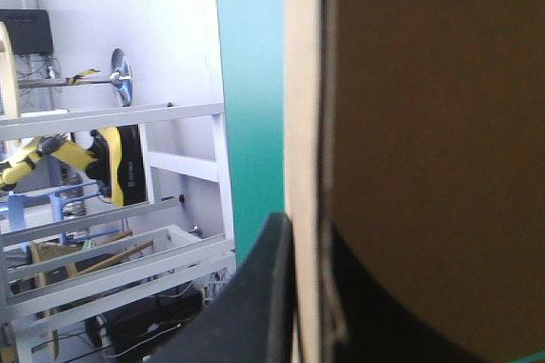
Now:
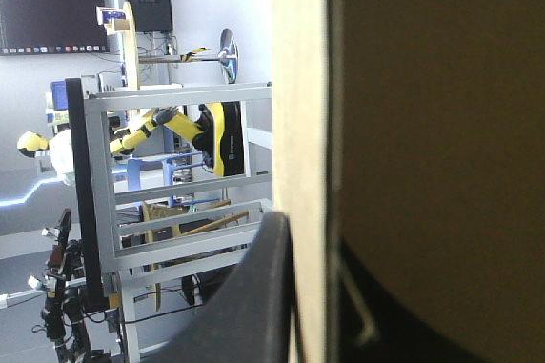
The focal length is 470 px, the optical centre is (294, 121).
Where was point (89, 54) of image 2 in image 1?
out of view
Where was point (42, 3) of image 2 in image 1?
out of view
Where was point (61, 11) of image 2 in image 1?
out of view
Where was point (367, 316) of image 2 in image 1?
on the gripper
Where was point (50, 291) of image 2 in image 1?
out of view
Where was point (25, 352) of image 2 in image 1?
out of view
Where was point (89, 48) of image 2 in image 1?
out of view
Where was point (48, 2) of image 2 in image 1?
out of view
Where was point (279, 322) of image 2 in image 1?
on the gripper
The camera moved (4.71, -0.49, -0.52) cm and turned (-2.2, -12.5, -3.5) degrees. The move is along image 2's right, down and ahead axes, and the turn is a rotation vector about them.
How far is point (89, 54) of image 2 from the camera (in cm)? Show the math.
Same point in image 1: out of view, so can't triangulate
Estimated depth ≈ 484.9 cm
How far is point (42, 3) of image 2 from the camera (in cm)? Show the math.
Same point in image 1: out of view, so can't triangulate
Estimated depth ≈ 461.6 cm
